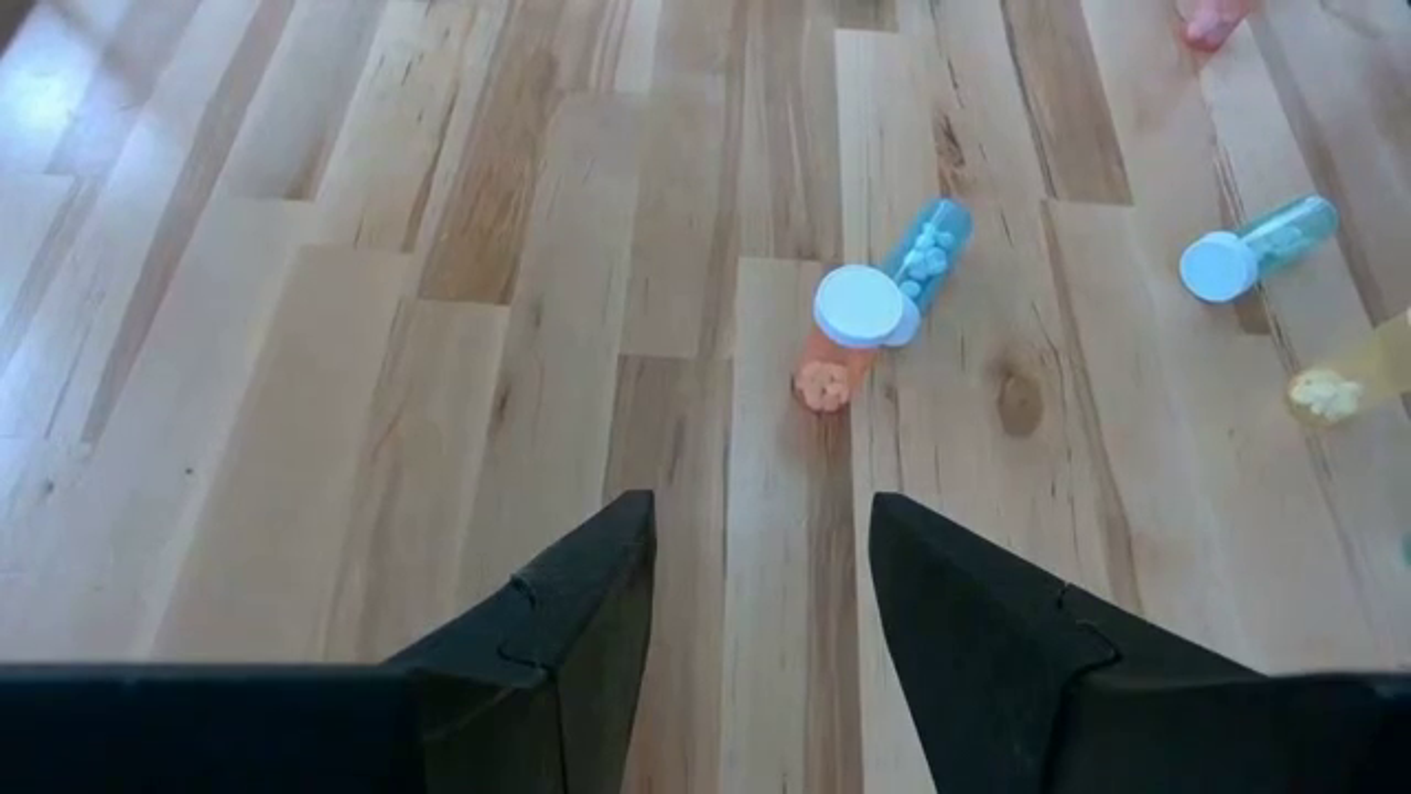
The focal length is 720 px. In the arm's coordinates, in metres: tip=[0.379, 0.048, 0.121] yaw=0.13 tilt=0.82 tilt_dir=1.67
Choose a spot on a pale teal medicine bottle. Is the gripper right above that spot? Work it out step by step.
Pale teal medicine bottle: at (1231, 256)
Going straight down, the gripper lands at: (731, 655)
Error right in the image ≈ 0.197 m
Error up in the image ≈ 0.145 m
Image right, in the arm's axes = (cos(yaw), sin(yaw)) = (cos(0.13), sin(0.13)) = (0.992, 0.130)
Image up, in the arm's axes = (-sin(yaw), cos(yaw)) = (-0.130, 0.992)
Move = error right * image right + error up * image up = 0.197 * (0.992, 0.130) + 0.145 * (-0.130, 0.992) = (0.177, 0.169) m
Target = tip + move = (0.379, 0.048) + (0.177, 0.169) = (0.556, 0.217) m
Length of the move = sqrt(0.177^2 + 0.169^2) = 0.245 m
Lined up (within 0.02 m)? 0.245 >= 0.02, so no
